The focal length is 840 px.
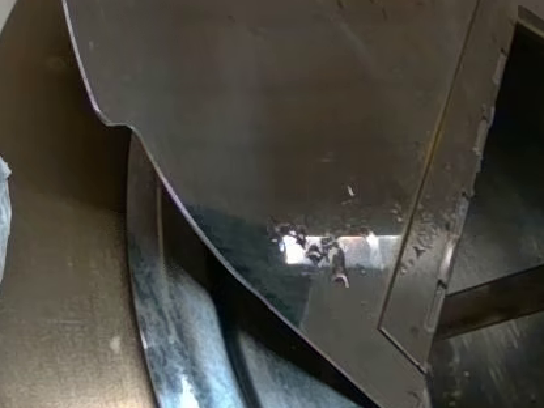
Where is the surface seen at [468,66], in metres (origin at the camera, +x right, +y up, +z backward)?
(0.049, 0.035, -0.211)

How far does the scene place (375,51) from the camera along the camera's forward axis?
0.607ft

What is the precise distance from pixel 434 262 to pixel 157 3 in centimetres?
8.4

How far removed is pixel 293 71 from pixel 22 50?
5.4cm

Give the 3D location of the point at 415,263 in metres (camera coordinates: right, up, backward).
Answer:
(0.031, -0.013, -0.181)

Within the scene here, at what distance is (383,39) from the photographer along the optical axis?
18.8 centimetres

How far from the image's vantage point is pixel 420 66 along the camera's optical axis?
0.196 meters

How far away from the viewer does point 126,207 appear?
0.164 metres

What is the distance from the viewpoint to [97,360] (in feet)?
0.497

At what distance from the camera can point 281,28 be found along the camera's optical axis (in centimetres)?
16.5

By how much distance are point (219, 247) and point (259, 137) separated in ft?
0.078

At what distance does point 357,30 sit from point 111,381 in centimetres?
8.9

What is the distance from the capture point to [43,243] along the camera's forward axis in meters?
0.154

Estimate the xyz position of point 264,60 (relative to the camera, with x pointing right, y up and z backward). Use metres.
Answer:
(-0.001, 0.027, -0.160)

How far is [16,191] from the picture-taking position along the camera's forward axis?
0.509ft

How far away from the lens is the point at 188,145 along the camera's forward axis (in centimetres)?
14.2

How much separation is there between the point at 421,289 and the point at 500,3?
0.092 m

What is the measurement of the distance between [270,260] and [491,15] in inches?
4.31
